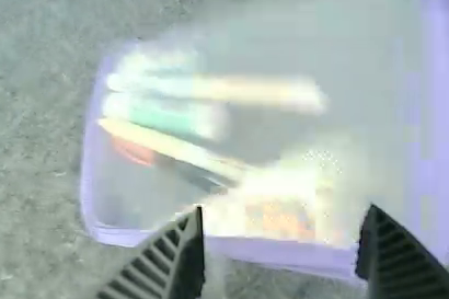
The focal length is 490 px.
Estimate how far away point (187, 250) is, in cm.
11.4
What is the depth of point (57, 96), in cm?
33.4
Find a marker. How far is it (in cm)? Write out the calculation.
Pixel: (205, 121)
Edge pixels: (102, 108), (225, 123)
Size in pixels = sqrt((225 - 102)^2 + (123 - 108)^2) = 124 px
True size: about 8.4 cm
Depth = focal length * true size / size in pixels = 490 * 8.4 / 124 = 33.2 cm
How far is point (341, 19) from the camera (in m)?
0.328
